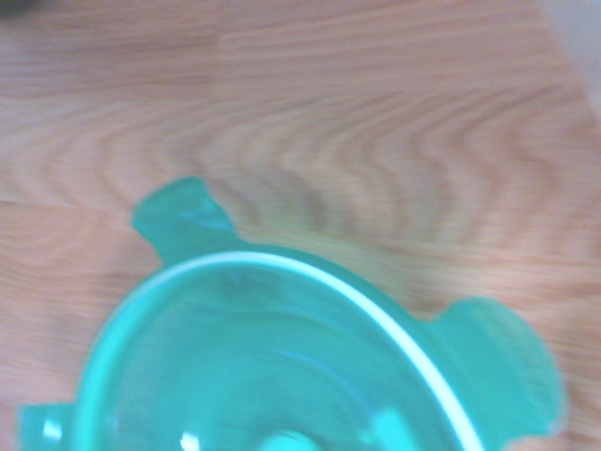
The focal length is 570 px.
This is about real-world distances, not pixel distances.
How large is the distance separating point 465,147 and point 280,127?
0.064 metres

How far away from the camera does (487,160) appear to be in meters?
0.164

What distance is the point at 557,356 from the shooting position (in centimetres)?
15.2

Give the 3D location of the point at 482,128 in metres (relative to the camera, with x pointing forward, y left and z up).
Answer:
(0.166, -0.052, 0.027)

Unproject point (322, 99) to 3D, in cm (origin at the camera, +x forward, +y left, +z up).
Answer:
(19.1, -0.7, 4.1)

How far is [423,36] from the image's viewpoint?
176 millimetres

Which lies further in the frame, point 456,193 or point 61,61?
point 61,61

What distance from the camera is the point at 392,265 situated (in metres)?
0.175

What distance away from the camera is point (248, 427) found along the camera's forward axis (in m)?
0.195

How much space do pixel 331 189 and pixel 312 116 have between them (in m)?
0.027

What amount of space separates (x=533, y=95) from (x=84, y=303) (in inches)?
7.31

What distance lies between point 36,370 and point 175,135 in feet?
0.398

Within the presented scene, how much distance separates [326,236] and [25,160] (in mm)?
157

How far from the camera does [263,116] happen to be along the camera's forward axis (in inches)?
7.96

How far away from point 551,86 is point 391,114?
0.151ft

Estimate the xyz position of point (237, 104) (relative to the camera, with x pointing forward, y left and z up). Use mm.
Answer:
(208, 24, 42)

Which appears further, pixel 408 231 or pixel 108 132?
pixel 108 132

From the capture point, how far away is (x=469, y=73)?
169 millimetres

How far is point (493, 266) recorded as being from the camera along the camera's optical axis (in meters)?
0.161

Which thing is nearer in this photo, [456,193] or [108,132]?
[456,193]

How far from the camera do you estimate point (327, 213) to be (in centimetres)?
18.7
